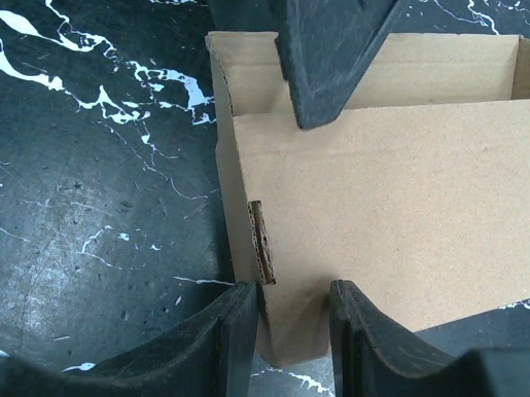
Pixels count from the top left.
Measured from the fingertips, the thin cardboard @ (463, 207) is 3.2 in away.
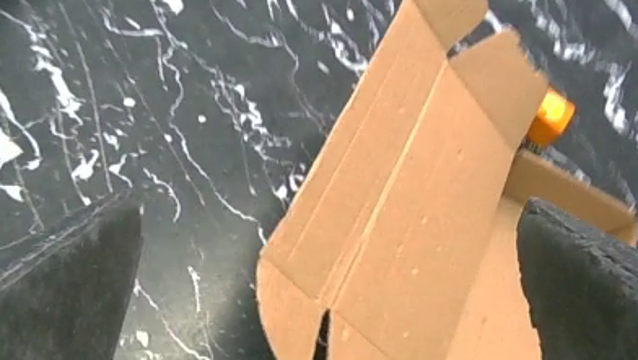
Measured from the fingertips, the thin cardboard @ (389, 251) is 7.4 in away.
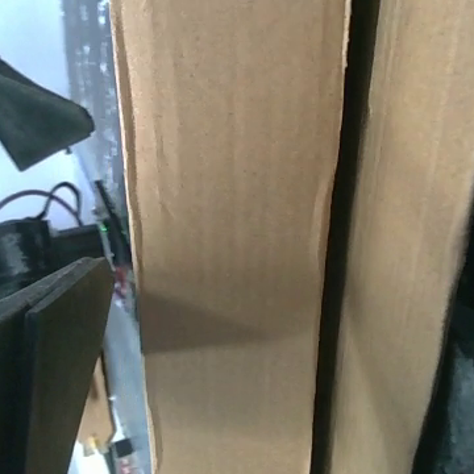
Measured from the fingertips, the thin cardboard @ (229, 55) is 2.8 in away.
